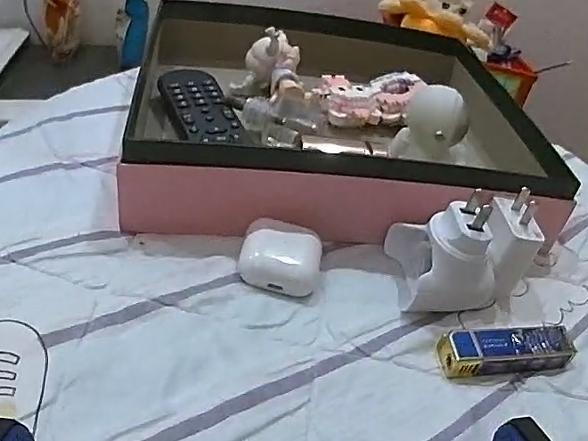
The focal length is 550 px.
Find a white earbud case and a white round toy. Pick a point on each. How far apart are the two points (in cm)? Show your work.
White earbud case: at (278, 257), depth: about 28.2 cm
White round toy: at (436, 118), depth: about 33.3 cm
Offset in the image plane: about 13.8 cm
Depth offset = 33.3 - 28.2 = 5.1 cm
Distance = sqrt(offset in the image plane^2 + depth offset^2) = sqrt(13.8^2 + 5.1^2) = 14.7 cm
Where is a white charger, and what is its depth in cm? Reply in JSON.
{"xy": [521, 234], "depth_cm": 27.9}
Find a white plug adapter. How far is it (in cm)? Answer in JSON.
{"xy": [450, 265], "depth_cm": 27.3}
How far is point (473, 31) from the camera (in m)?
0.972
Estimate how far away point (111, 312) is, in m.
0.260
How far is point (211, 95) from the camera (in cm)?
38.6
